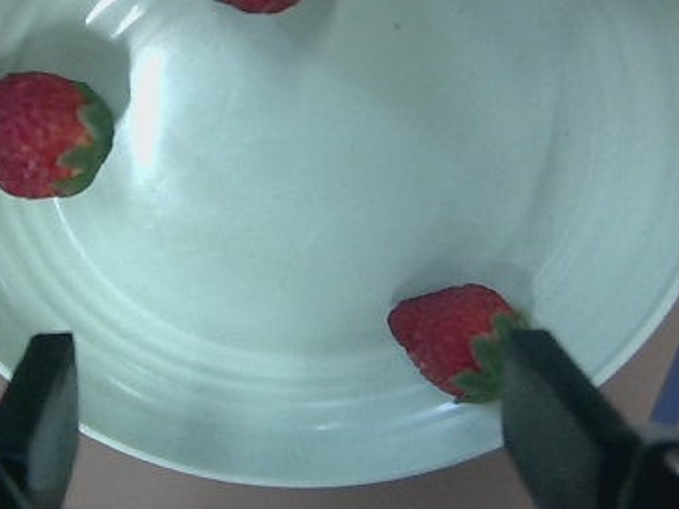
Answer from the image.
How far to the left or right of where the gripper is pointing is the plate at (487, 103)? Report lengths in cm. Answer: I'd say 5.2 centimetres to the right.
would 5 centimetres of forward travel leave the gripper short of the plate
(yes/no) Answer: Yes.
